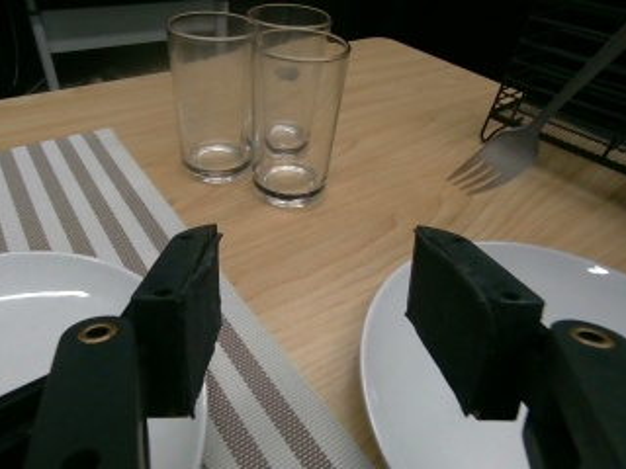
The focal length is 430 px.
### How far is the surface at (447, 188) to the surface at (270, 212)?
around 0.151 meters

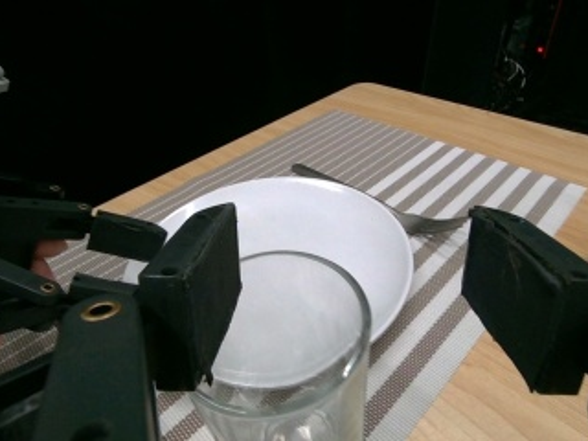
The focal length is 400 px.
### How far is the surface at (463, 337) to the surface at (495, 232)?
around 0.174 meters

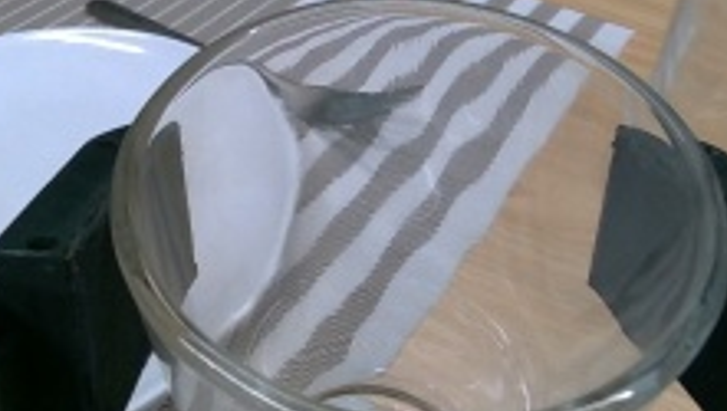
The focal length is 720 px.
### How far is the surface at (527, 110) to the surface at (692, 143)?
around 0.024 meters

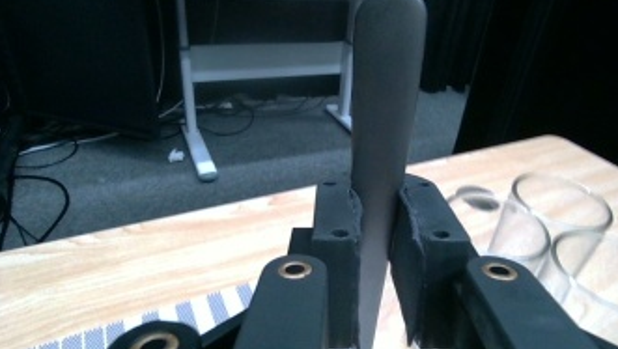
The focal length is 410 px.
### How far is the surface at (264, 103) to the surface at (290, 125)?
around 0.279 meters

